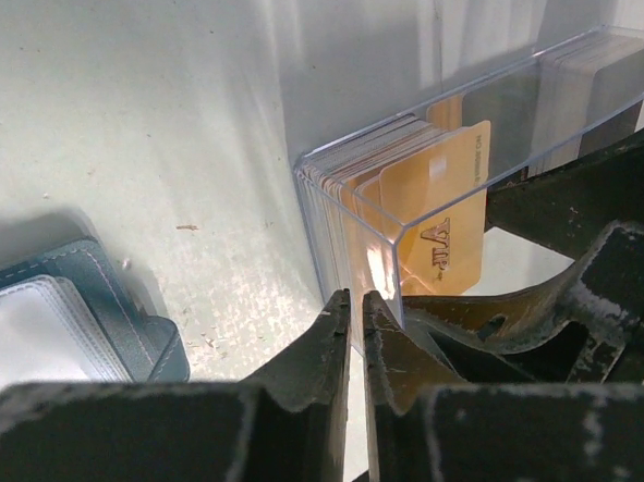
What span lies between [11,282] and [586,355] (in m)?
0.153

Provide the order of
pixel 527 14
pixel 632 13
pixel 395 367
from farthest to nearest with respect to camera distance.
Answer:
pixel 632 13
pixel 527 14
pixel 395 367

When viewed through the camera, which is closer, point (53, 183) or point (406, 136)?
point (53, 183)

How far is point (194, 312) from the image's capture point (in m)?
0.186

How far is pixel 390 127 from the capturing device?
18.6 cm

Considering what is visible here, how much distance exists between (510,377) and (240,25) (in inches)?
5.10

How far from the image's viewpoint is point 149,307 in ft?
0.571

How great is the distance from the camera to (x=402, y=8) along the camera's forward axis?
171 millimetres

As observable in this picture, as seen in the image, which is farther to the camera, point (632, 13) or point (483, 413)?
point (632, 13)

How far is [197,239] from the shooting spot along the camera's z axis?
6.75 inches

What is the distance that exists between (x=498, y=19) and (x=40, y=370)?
0.713 ft

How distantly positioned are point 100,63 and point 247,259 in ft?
0.278

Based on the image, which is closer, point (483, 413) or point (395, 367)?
point (483, 413)

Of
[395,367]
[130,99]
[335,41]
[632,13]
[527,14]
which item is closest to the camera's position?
[395,367]

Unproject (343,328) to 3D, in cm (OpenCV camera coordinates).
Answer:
(0.5, 2.1, 11.1)

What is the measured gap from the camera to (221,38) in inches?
5.63

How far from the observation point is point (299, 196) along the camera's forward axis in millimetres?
187

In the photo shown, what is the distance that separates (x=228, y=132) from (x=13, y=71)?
58mm

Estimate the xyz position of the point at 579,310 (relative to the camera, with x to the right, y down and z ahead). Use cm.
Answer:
(6.2, 1.7, 10.8)

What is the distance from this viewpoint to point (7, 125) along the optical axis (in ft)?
0.413

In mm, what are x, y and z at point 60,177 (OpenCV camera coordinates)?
(-74, -18, 138)

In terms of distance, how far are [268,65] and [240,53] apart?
1.0 cm

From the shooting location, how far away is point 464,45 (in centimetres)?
19.5
